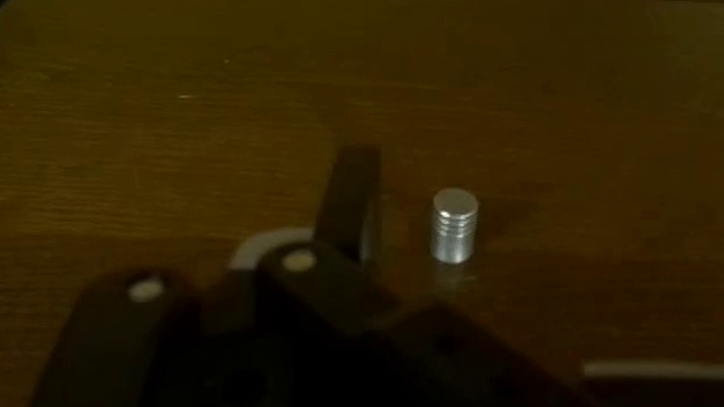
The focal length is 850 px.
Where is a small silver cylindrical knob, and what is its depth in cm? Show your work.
Pixel: (453, 228)
Endpoints: (450, 265), (457, 188)
Apparent span = √((457 − 450)² + (265 − 188)²) = 77 px
True span ≈ 2.0 cm
Distance = focal length × true span / apparent span = 850 × 2.0 / 77 = 22.1 cm
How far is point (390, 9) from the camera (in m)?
0.350
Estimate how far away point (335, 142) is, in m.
0.269
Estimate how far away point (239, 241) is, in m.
0.227
